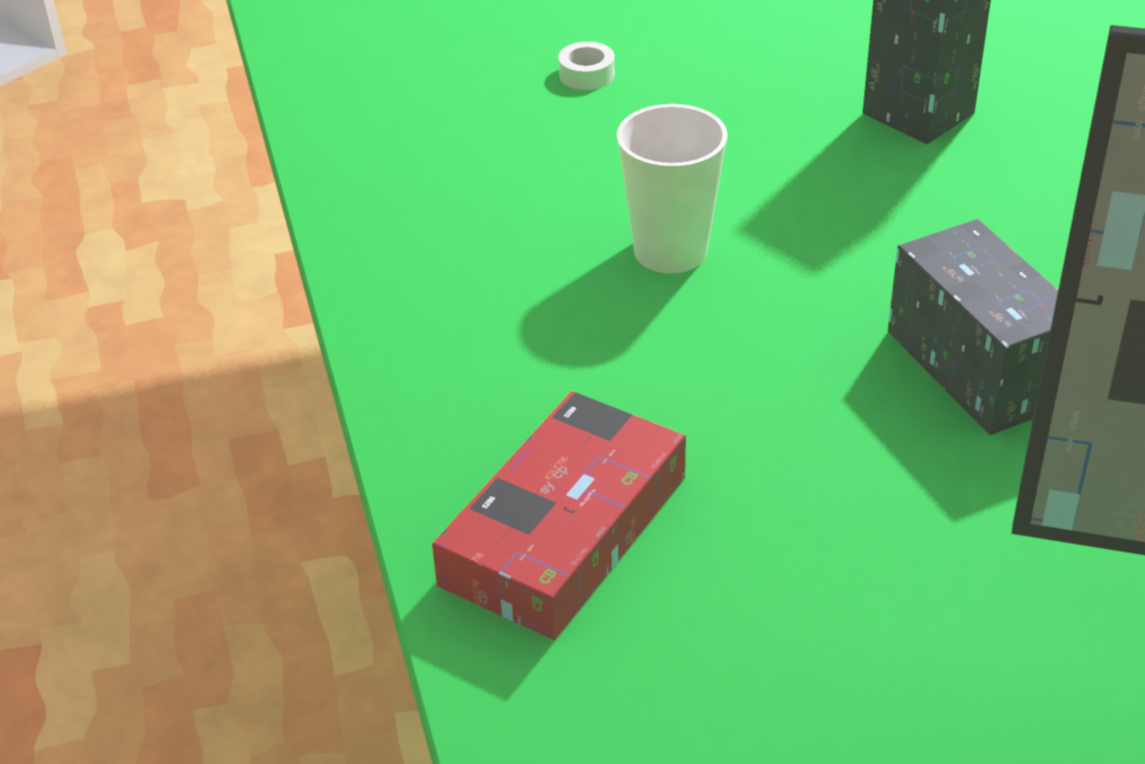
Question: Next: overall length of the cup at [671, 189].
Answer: 12 cm

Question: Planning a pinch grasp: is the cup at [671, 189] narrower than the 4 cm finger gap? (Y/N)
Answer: N

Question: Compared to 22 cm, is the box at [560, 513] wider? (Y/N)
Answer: N

